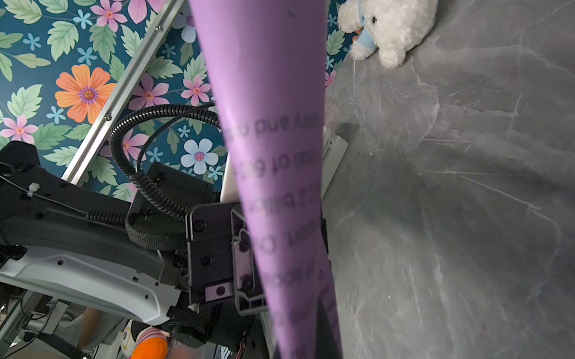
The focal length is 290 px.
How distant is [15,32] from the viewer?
54.4 centimetres

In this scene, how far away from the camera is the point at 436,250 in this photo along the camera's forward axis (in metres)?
0.291

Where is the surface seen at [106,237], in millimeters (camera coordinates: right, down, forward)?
(-181, 52, 303)

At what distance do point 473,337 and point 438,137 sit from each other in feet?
0.659

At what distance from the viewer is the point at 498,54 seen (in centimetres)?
31.8

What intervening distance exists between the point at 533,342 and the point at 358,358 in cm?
16.3

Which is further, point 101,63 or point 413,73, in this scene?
point 101,63

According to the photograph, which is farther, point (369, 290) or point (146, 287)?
point (146, 287)

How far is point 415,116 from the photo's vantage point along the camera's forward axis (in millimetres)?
393

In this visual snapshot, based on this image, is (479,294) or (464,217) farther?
(464,217)

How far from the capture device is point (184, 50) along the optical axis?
2.135 ft

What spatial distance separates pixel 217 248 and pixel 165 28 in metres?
0.568

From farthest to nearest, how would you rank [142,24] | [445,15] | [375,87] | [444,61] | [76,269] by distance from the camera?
1. [142,24]
2. [375,87]
3. [445,15]
4. [444,61]
5. [76,269]

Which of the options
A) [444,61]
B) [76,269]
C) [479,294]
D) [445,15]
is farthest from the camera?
[445,15]

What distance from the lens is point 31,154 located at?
0.310 meters

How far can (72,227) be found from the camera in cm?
29.3

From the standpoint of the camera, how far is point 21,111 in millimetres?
591

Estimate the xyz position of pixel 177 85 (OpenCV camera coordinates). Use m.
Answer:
(-0.256, -0.210, 0.672)

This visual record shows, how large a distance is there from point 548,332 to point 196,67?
2.318ft

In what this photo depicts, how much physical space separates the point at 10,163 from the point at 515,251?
46.4 cm

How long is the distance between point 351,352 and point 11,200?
0.362 metres

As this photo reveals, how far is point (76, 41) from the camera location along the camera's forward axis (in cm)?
58.1

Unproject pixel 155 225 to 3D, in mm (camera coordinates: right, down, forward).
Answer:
(-114, 36, 261)
